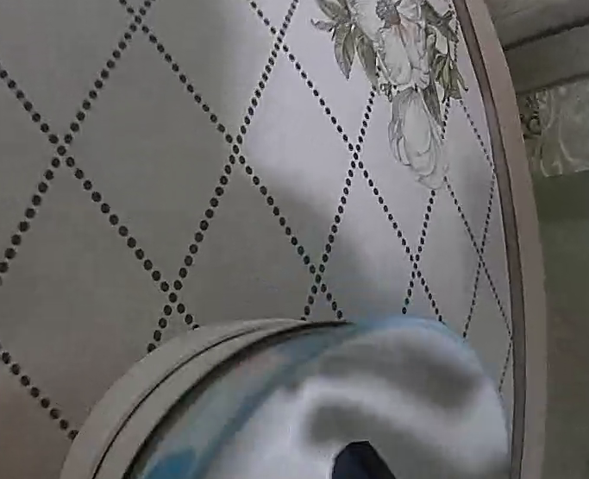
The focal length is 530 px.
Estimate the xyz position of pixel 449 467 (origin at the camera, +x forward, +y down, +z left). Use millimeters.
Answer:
(140, 63, -49)

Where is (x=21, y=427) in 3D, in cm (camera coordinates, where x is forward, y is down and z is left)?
(14.0, 5.8, 8.2)

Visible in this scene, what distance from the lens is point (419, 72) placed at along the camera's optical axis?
0.293 metres

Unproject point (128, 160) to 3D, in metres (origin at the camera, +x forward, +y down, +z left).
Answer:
(0.175, -0.028, 0.056)

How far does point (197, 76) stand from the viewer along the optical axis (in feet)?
0.646

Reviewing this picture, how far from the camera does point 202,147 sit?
0.194 m

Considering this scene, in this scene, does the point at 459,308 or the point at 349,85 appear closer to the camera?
the point at 349,85

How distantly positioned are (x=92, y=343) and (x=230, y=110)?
0.104m

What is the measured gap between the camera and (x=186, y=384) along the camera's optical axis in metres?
0.104

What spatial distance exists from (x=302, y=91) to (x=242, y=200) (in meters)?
0.063

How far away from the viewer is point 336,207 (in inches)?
9.20

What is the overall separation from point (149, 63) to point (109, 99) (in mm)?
23

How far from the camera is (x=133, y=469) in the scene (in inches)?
3.59

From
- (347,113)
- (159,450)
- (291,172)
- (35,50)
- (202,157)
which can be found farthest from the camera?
(347,113)

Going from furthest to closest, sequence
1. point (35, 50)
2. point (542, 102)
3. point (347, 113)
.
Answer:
point (542, 102) > point (347, 113) > point (35, 50)

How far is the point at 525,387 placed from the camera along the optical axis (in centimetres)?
33.9

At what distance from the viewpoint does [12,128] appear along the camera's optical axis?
0.150m

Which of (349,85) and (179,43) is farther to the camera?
(349,85)

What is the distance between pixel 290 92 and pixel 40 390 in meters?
0.157

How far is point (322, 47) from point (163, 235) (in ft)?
0.414

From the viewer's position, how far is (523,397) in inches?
13.20

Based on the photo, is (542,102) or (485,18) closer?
(485,18)

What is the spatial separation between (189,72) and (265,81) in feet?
0.118
